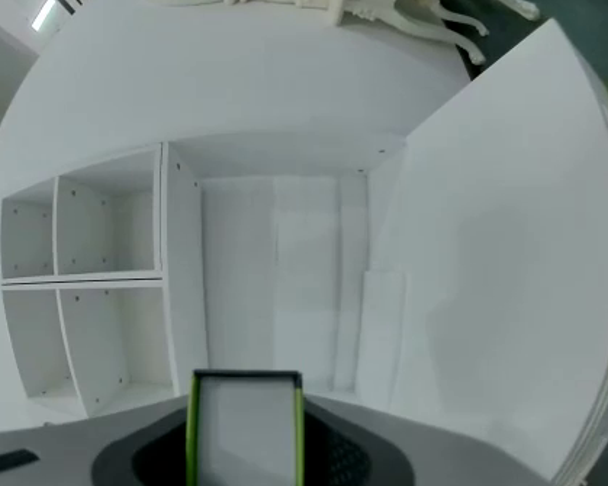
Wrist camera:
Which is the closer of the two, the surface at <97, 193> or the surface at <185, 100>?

the surface at <185, 100>

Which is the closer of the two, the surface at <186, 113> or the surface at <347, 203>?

the surface at <186, 113>

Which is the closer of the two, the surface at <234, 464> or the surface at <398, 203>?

the surface at <234, 464>

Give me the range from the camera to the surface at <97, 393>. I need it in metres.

0.355 m

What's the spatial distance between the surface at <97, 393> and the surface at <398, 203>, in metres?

0.971 m

